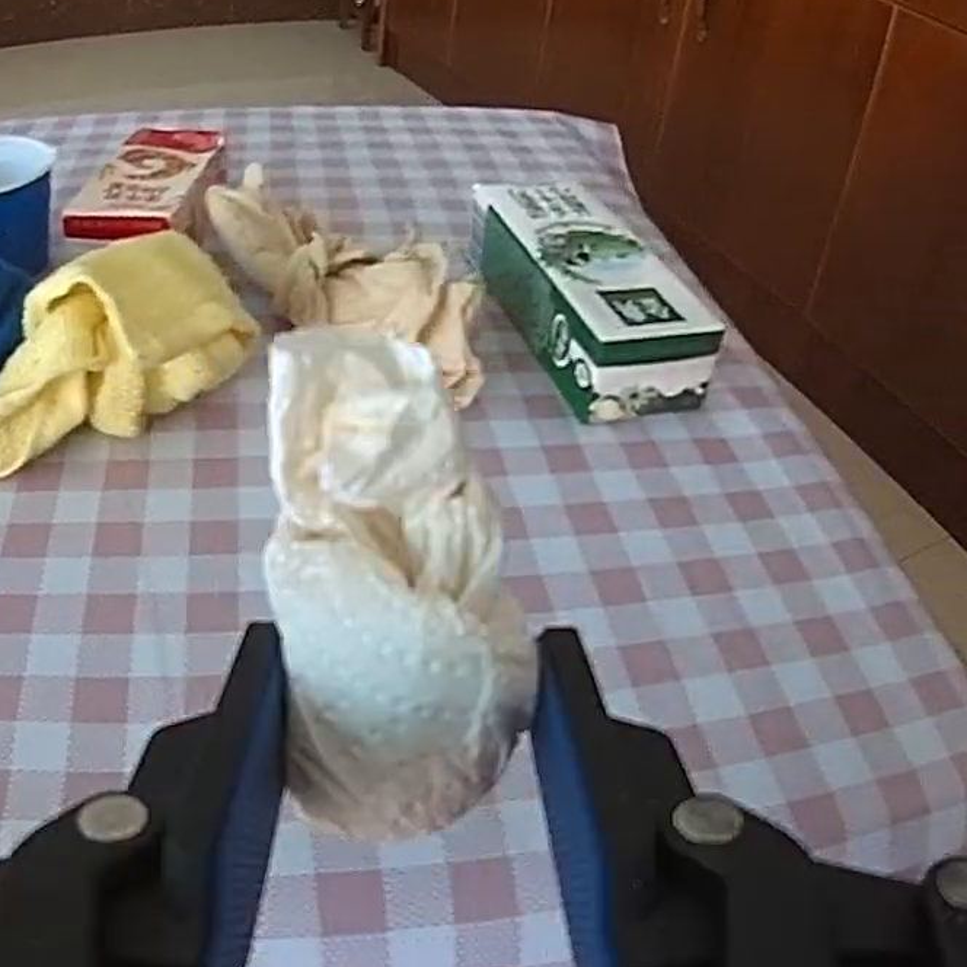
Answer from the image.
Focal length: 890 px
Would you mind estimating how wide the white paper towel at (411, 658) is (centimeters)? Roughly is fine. 3 cm wide.
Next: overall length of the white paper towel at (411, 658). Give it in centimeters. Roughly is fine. Around 7 cm long.
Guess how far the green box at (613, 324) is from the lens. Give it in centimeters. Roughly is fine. Approximately 30 cm.
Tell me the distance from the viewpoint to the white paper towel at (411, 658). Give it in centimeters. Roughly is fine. Around 10 cm.
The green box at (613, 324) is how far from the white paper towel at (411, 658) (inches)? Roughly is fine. I'd say 9 in.
